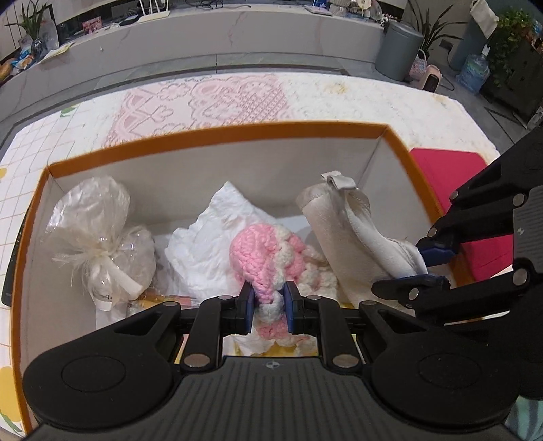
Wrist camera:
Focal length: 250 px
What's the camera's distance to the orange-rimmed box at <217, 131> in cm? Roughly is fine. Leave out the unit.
17
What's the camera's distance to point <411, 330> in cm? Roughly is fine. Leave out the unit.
7
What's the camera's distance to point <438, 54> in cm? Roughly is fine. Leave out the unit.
146
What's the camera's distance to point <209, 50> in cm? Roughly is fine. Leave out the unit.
120
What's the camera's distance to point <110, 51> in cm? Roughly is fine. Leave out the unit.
100
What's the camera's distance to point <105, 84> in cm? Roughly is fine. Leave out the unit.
107
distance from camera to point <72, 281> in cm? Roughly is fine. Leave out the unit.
16
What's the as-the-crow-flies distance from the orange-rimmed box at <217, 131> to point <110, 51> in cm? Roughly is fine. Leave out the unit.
158
